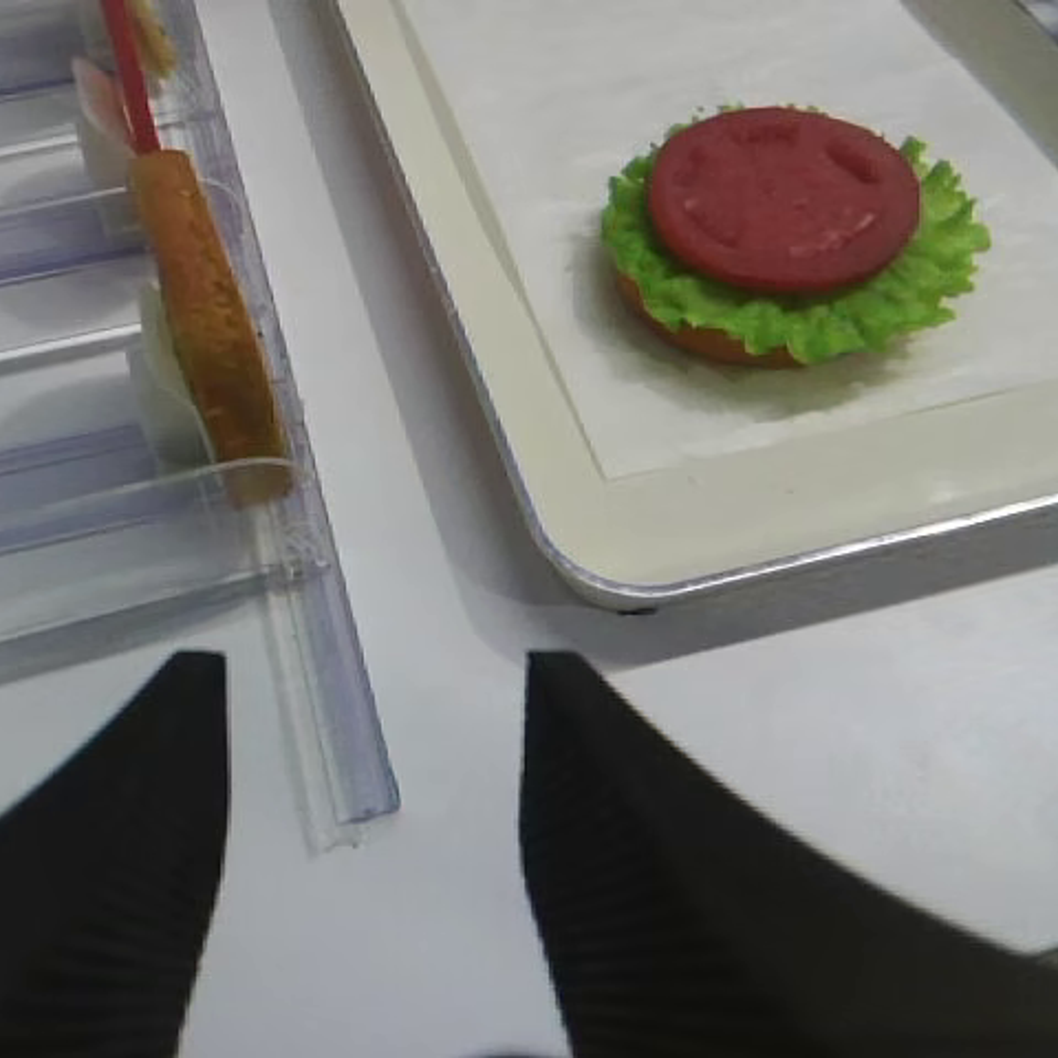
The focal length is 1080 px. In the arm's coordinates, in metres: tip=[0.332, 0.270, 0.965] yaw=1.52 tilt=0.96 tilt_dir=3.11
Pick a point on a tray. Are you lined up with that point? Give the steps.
Tray: pixel (547, 532)
Going straight down, the gripper lands at: (390, 985)
Offset right in the image ≈ 0.046 m
Offset up in the image ≈ 0.112 m
Image right, in the arm's axes = (cos(yaw), sin(yaw)) = (cos(1.52), sin(1.52)) = (0.051, 0.999)
Image up, in the arm's axes = (-sin(yaw), cos(yaw)) = (-0.999, 0.051)
Move = offset right · image right + offset up · image up = 0.046 · (0.051, 0.999) + 0.112 · (-0.999, 0.051) = (-0.110, 0.052) m
Goal = tip + move = (0.332, 0.270) + (-0.110, 0.052) = (0.222, 0.322) m
Distance to move = √((-0.110)² + 0.052²) = 0.122 m
Lined up (within 0.02 m)? 0.122 ≥ 0.02, so no
